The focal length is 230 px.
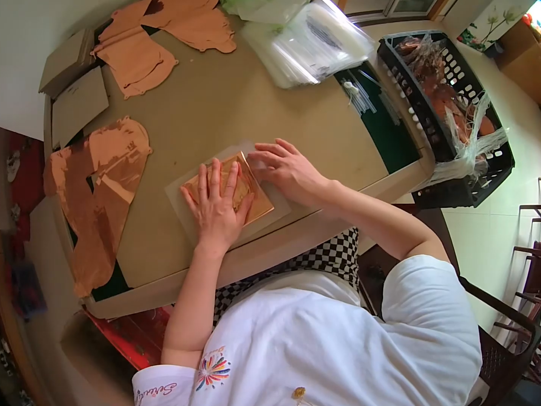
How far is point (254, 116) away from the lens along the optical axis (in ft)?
1.405

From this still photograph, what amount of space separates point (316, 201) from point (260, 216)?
0.104 m

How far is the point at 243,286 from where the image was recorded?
1.945ft

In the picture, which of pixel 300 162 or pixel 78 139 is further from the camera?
pixel 78 139

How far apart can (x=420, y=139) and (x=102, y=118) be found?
0.745 m

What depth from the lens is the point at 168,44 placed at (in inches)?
17.23

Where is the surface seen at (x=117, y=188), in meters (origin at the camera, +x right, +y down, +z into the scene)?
(-0.325, -0.033, 0.417)

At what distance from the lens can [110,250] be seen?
0.418m

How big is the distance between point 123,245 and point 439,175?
0.730 metres

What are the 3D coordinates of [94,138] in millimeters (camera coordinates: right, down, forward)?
(-418, -160, 423)

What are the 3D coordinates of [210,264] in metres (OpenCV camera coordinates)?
(-0.096, 0.100, 0.362)

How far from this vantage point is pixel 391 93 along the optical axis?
1.451 ft

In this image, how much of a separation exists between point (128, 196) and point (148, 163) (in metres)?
0.082

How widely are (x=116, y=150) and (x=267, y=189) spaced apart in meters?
0.343

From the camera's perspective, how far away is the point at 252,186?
16.50 inches

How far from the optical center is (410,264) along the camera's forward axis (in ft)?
0.843

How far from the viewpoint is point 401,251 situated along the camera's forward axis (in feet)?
1.081

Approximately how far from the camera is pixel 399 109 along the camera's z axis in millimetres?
437

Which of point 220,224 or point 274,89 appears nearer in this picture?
point 220,224

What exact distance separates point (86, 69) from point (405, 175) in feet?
2.787

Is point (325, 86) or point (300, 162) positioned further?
point (325, 86)
